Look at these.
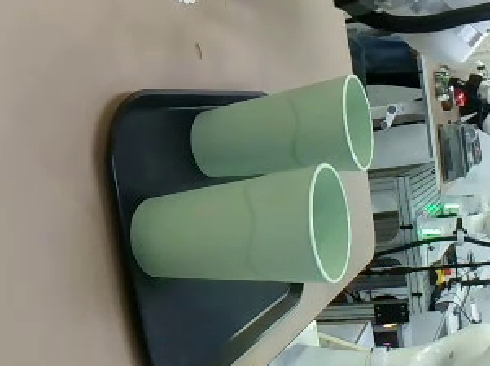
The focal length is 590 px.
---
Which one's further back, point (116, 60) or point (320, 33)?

Point (320, 33) is farther.

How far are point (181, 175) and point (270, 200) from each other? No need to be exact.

It comes to 164 mm.

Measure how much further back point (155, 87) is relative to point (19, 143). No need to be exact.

I'd say 164 mm.

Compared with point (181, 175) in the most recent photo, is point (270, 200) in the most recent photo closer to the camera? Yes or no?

yes

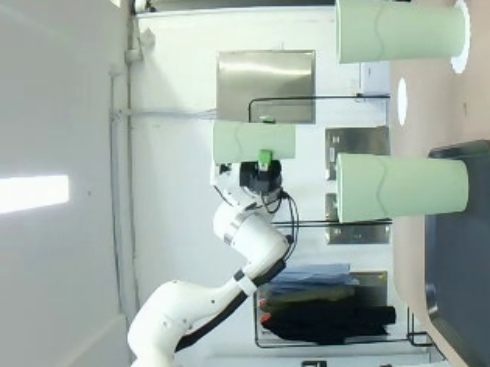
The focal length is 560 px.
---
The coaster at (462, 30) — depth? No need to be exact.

About 643 mm from the camera.

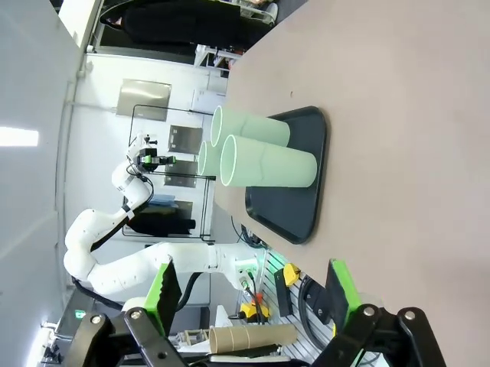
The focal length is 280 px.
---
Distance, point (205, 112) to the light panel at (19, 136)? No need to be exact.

Roughly 2612 mm.

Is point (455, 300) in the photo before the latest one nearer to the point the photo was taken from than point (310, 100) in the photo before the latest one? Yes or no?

yes

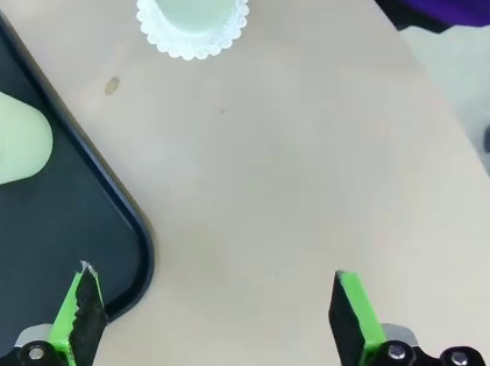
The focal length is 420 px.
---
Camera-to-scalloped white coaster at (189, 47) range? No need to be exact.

I'd say 342 mm.

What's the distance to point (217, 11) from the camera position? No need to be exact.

Roughly 287 mm from the viewpoint.

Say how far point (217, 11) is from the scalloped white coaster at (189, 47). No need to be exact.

Estimated: 62 mm.

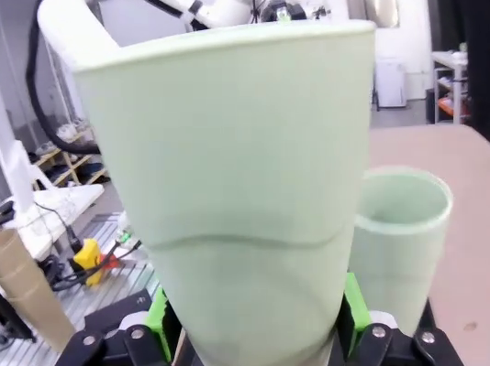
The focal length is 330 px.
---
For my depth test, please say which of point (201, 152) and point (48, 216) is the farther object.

Point (48, 216) is more distant.

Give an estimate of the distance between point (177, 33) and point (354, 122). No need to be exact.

roughly 4119 mm

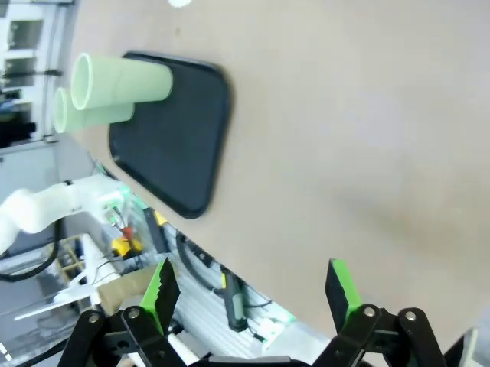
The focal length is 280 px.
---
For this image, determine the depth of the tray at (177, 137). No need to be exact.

Looks like 457 mm.

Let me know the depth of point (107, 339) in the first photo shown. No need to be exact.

I'd estimate 430 mm.

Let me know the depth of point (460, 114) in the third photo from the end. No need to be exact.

The depth is 1251 mm.

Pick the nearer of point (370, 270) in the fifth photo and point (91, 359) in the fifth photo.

Should be point (91, 359) in the fifth photo.

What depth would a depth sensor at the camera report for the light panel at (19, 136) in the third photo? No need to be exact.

2083 mm.

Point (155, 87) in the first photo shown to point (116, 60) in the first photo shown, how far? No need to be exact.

Just about 62 mm.

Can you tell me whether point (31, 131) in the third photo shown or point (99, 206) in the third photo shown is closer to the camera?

Point (31, 131) in the third photo shown, it seems.

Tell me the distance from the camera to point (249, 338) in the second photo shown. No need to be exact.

Looks like 4465 mm.

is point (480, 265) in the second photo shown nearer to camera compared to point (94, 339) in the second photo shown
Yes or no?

yes

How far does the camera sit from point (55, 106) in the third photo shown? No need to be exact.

Close to 2902 mm.

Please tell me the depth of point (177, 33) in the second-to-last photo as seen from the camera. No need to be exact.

3680 mm or so.

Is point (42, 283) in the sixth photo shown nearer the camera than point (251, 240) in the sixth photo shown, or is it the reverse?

It's point (251, 240) in the sixth photo shown.

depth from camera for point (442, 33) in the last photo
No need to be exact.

It's 207 mm away.

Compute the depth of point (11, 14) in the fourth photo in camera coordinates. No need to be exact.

I'd say 327 mm.

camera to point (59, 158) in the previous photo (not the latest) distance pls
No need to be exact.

Around 2834 mm.

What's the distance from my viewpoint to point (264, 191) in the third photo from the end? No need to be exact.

Somewhere near 355 mm.

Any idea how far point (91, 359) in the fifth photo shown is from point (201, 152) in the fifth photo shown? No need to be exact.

Looks like 72 mm.

